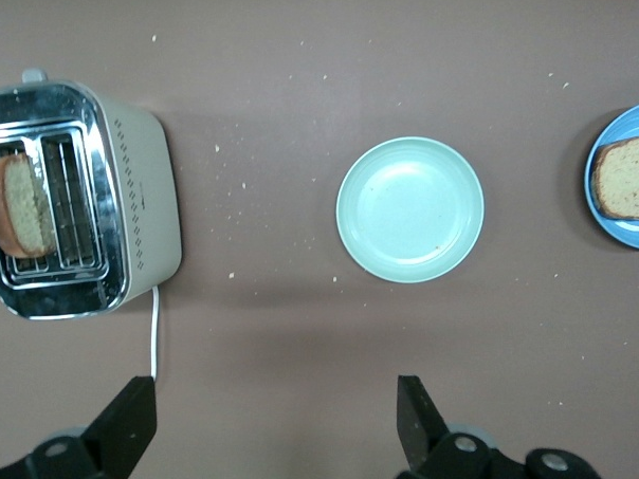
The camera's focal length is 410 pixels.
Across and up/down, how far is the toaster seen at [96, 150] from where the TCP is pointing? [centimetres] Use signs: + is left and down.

(20.0, -12.0)

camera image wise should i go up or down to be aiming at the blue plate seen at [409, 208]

up

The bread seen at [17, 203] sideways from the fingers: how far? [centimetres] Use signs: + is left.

26.7

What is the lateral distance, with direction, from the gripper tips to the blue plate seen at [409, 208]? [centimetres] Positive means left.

-15.8

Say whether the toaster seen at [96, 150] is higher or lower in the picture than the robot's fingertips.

higher

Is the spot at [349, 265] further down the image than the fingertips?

no

